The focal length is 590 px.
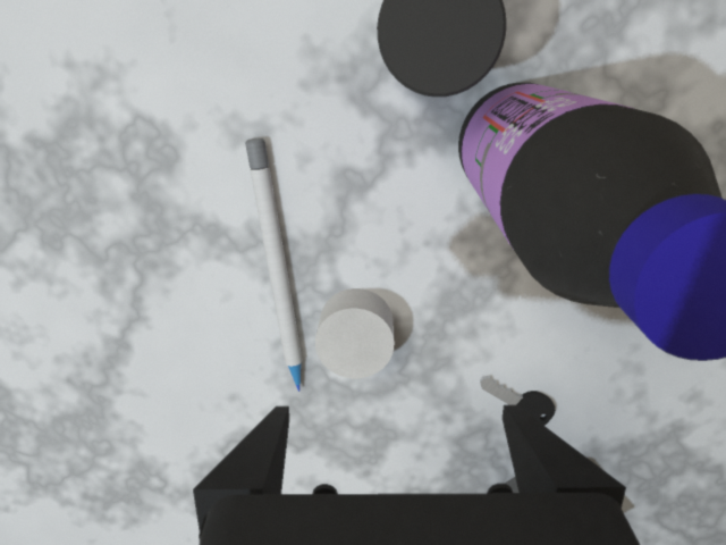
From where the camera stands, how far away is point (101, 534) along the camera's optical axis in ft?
1.194

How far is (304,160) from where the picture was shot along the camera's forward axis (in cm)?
27.6

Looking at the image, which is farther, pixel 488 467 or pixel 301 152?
pixel 488 467

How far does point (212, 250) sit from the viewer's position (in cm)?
29.4

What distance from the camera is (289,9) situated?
0.253 meters

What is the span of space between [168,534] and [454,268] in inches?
9.57

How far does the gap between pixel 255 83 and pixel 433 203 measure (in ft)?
0.325

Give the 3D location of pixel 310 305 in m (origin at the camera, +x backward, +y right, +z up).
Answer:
(-0.303, -0.027, -0.017)

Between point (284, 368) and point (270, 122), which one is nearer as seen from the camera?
point (270, 122)

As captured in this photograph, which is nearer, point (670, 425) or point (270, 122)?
point (270, 122)

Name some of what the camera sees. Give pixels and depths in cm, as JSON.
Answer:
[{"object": "cylinder", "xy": [440, 42], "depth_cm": 18.4}, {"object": "key", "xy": [525, 400], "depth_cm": 31.6}, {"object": "pen", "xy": [275, 254], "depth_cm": 28.4}, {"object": "bottle", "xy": [606, 209], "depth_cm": 12.9}]

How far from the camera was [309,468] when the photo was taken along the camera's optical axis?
0.341 m

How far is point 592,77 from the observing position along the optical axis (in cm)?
25.9

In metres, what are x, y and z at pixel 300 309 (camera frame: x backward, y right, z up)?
(-0.304, -0.033, -0.019)

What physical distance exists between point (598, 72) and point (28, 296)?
0.300 meters

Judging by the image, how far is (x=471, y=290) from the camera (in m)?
0.297

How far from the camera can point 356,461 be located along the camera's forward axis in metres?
0.338

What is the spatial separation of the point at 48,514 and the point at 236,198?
0.239m
